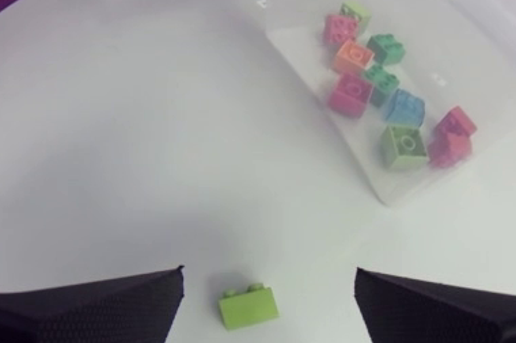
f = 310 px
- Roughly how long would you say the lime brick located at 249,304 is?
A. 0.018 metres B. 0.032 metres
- B. 0.032 metres
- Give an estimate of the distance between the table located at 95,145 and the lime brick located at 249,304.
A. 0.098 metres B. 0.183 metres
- B. 0.183 metres
